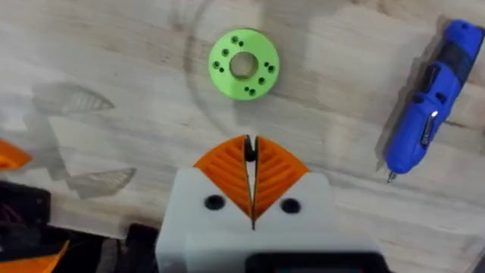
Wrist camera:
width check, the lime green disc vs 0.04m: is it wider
Yes.
